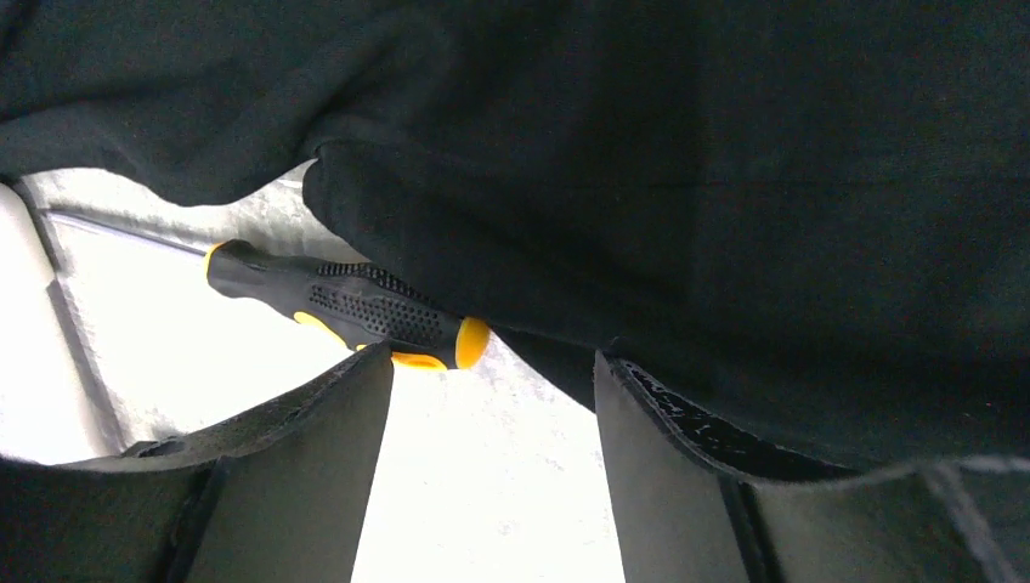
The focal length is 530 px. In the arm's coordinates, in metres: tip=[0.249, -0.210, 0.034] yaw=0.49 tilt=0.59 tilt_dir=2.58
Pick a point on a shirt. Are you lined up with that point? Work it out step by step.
Shirt: pixel (729, 182)
Where the gripper would land: (500, 345)
Offset right in the picture ≈ 0.056 m
Offset up in the picture ≈ 0.050 m
Picture right, in the arm's axes = (cos(yaw), sin(yaw)) = (cos(0.49), sin(0.49)) = (0.882, 0.471)
Picture up, in the arm's axes = (-sin(yaw), cos(yaw)) = (-0.471, 0.882)
Move = offset right × picture right + offset up × picture up = 0.056 × (0.882, 0.471) + 0.050 × (-0.471, 0.882) = (0.026, 0.070) m
Target = tip + move = (0.249, -0.210) + (0.026, 0.070) = (0.275, -0.140) m
Length of the move = √(0.026² + 0.070²) = 0.075 m
Lined up (within 0.02 m)? 0.075 ≥ 0.02, so no
